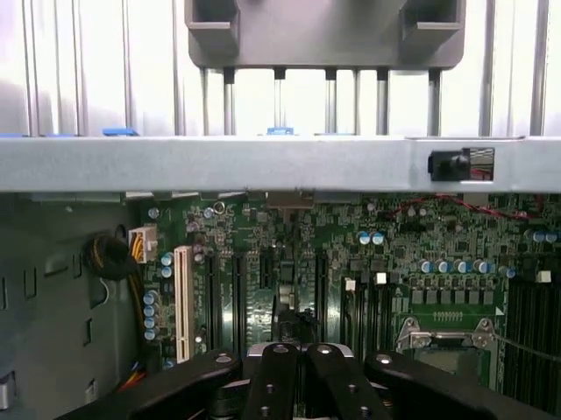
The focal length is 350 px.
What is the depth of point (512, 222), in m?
0.250
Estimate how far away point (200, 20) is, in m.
0.231
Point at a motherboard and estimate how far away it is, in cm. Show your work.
Location: (406, 273)
Edge pixels: (144, 286), (508, 292)
Size in the image = sqrt((508 - 144)^2 + (292 - 286)^2) = 364 px
Physical size: about 27.3 cm
Distance from the camera = focal length * physical size / size in the image = 350 * 27.3 / 364 = 26.2 cm
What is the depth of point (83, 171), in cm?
10.6
